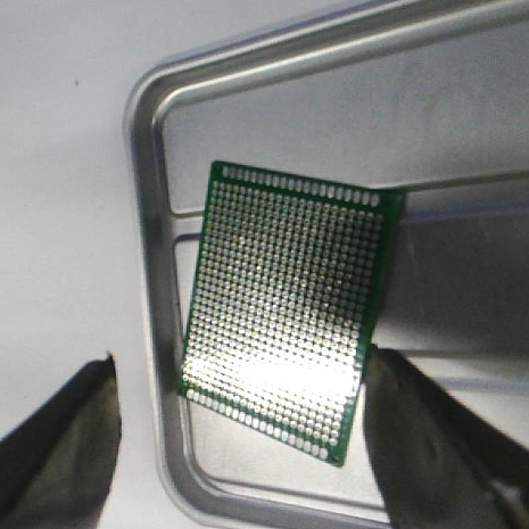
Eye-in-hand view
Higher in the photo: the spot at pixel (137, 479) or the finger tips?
The finger tips.
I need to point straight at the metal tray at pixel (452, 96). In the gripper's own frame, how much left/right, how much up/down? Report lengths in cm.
5.2 centimetres to the right, then 5.6 centimetres up.
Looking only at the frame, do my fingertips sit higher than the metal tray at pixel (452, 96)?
No.
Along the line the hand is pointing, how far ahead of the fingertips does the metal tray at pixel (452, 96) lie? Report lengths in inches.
1.9 inches.
